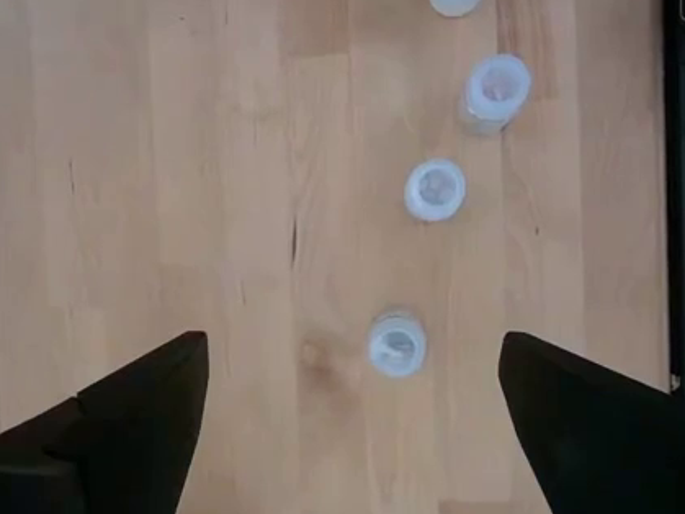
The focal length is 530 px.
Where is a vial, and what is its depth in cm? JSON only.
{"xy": [497, 89], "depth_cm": 28.1}
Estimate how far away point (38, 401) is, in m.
0.401
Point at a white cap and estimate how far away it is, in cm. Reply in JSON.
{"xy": [435, 187], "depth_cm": 28.8}
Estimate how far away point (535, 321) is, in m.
0.341
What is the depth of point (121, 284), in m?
0.386
